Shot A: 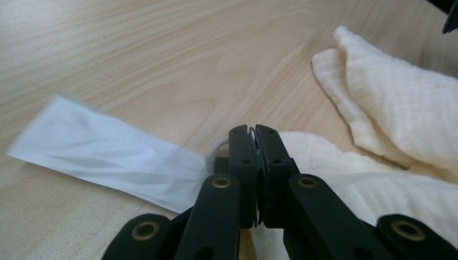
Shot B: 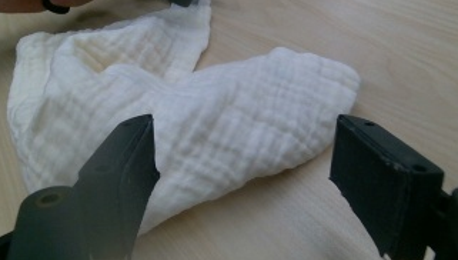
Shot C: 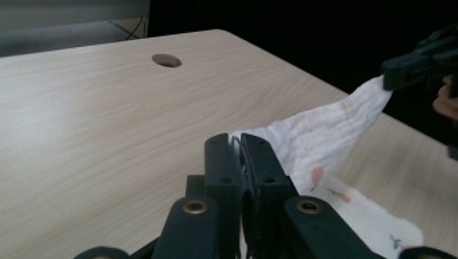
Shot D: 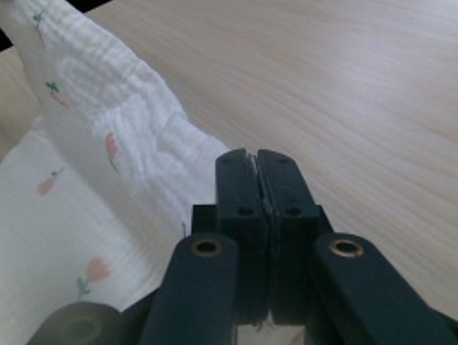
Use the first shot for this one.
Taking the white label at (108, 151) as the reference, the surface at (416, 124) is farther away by 4 centimeters.
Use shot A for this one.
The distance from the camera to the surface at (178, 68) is 13 centimeters.
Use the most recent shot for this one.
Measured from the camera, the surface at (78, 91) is 23 centimeters away.
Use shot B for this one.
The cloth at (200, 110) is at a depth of 14 centimeters.
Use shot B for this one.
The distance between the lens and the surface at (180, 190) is 14 centimeters.
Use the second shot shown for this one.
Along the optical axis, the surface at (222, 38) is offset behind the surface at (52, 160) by 10 centimeters.
